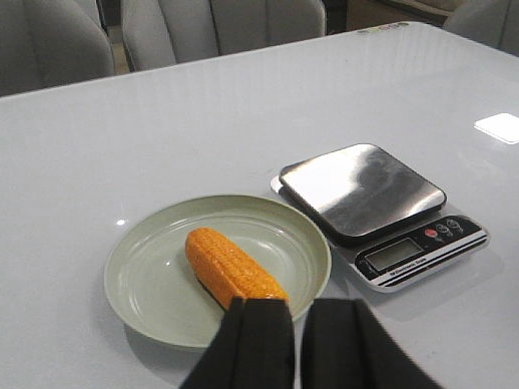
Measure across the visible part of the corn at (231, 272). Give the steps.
Real span ≈ 4.4 cm
Opposite edges: (211, 293), (249, 255)
Span in the image = √((249 - 211)² + (293 - 255)²) = 54 px
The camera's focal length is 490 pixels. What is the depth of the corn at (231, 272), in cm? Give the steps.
Distance = focal length × real span / span in the image = 490 × 4.4 / 54 = 39.9 cm
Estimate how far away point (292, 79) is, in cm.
84.2
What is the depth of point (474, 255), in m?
0.489
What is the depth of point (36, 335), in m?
0.403
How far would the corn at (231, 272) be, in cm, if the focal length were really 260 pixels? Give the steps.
Distance = focal length × real span / span in the image = 260 × 4.4 / 54 = 21.2 cm
